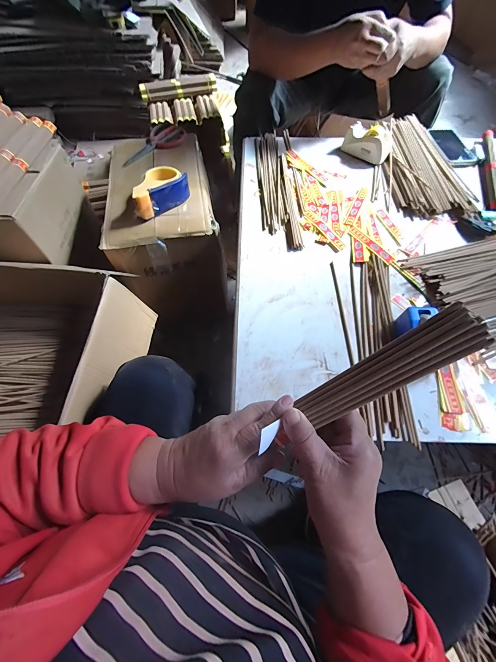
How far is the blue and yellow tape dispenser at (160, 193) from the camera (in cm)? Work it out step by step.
Edges: (131, 194), (190, 195)
Physical size ~ 14.1 cm
Size in pixels = sqrt((190 - 131)**2 + (195 - 194)**2) = 59 px
Focal length ~ 280 px
Depth = focal length * physical size / size in pixels = 280 * 14.1 / 59 = 66.9 cm
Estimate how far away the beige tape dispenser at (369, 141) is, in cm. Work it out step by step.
Edges: (342, 143), (392, 143)
Physical size ~ 12.9 cm
Size in pixels = 392 - 342 = 50 px
Depth = focal length * physical size / size in pixels = 280 * 12.9 / 50 = 72.2 cm
